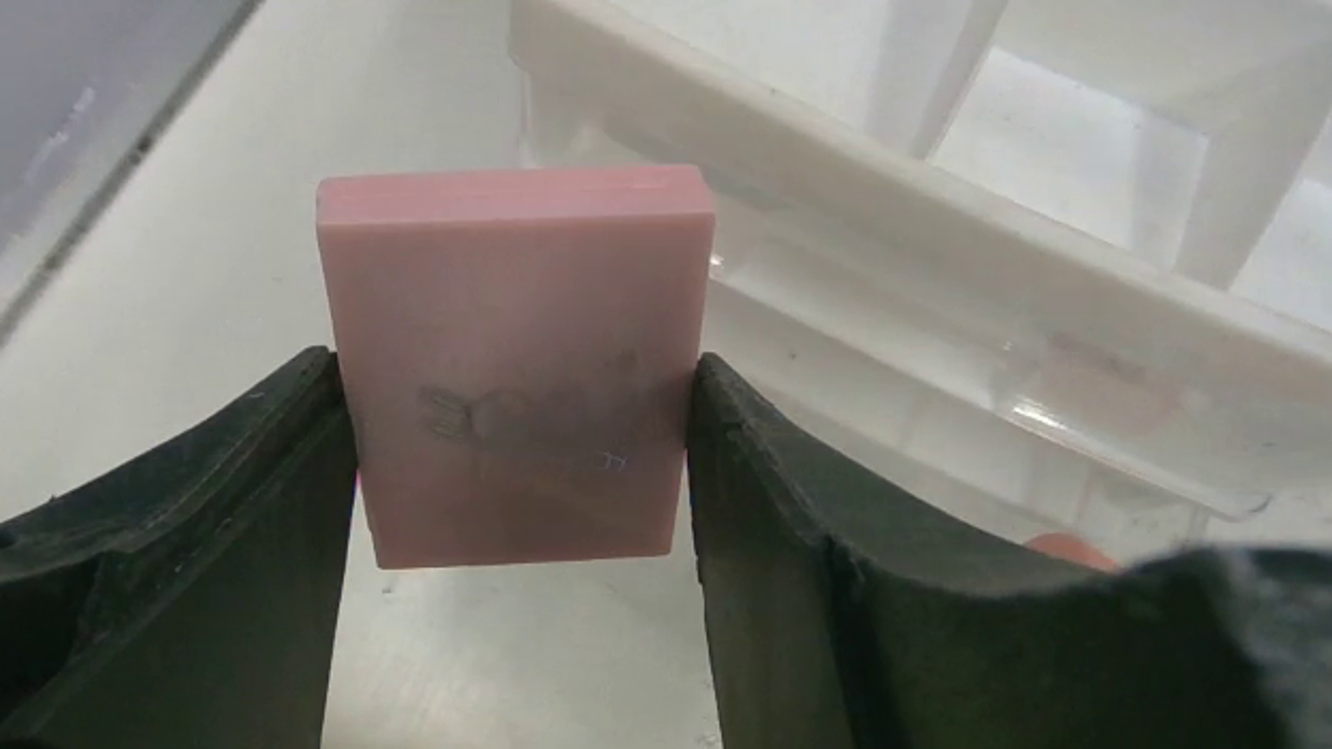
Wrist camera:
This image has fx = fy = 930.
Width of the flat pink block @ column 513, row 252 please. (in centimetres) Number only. 4.9
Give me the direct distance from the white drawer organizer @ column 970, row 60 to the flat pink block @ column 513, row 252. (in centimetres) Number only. 14.4
